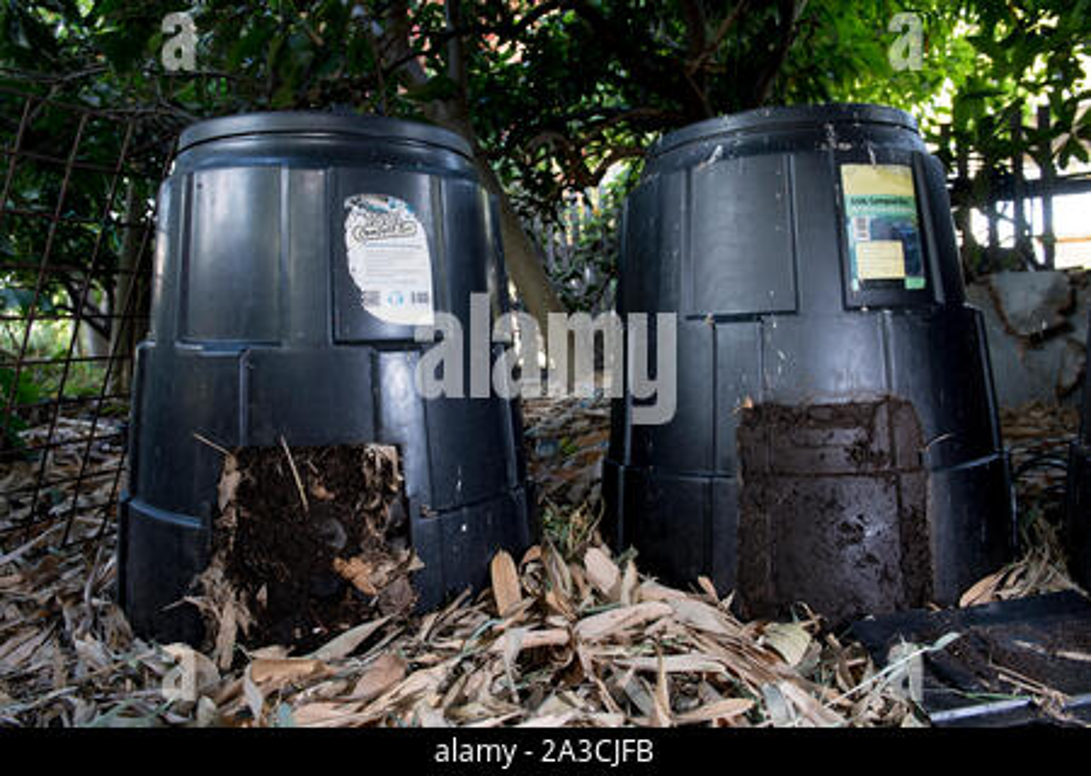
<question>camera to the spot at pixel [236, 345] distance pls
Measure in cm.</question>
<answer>about 155cm</answer>
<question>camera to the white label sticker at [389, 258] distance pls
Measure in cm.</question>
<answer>about 158cm</answer>
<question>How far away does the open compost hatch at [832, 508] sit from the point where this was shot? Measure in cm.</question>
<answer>about 163cm</answer>
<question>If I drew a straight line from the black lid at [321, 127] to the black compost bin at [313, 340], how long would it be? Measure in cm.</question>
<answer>about 35cm</answer>
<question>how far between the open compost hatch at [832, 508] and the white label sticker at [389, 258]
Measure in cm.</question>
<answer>about 84cm</answer>
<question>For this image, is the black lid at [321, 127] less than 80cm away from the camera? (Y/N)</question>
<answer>N</answer>
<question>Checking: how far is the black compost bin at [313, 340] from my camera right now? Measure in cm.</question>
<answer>about 154cm</answer>
